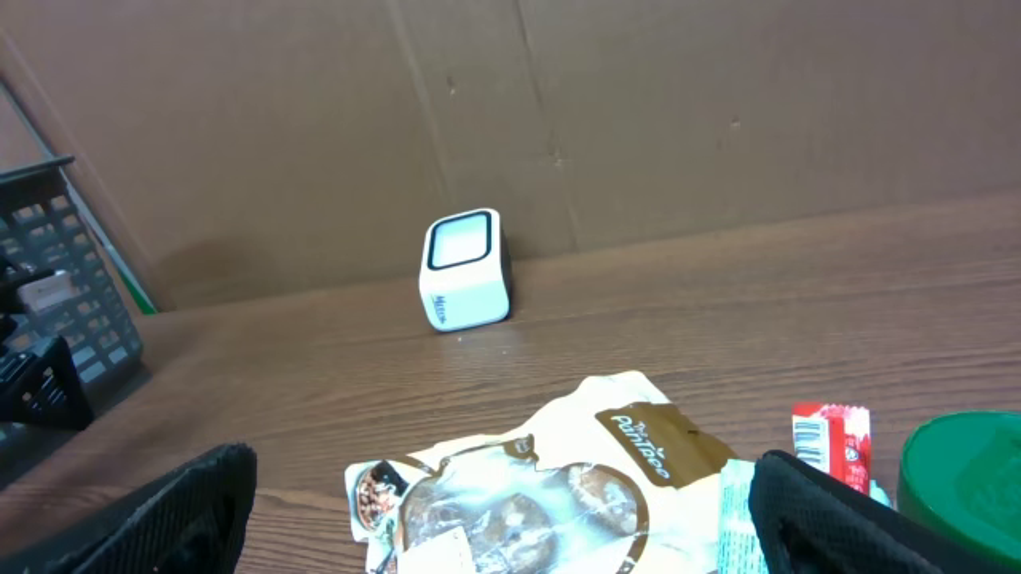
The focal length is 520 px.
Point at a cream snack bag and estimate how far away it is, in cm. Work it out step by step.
Location: (579, 493)
Endpoints: (345, 472), (717, 472)
Apparent size = 717 - 345 = 372 px
Real size: about 22.5 cm
Depth = focal length * real size / apparent size = 520 * 22.5 / 372 = 31.5 cm
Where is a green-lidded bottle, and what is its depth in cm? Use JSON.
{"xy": [959, 491], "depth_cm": 16.8}
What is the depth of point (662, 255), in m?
0.57
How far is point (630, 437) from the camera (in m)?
0.31
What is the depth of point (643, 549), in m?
0.26
